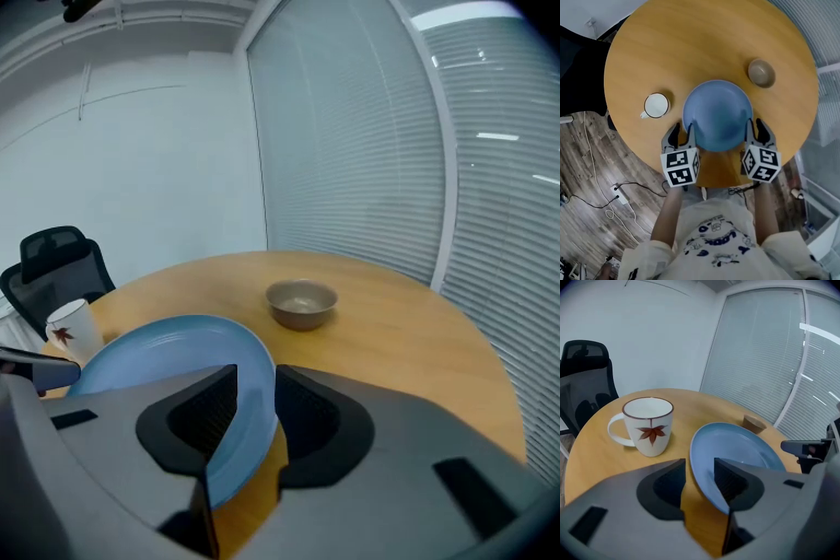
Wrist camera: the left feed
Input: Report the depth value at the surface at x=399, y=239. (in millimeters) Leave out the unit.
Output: 490
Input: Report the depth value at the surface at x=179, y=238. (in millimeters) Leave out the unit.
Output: 1026
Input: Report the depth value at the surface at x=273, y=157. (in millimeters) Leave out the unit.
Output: 904
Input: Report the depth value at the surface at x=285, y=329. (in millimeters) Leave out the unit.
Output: 255
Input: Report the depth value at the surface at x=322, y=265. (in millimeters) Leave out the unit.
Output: 494
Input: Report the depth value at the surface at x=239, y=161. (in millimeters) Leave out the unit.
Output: 1010
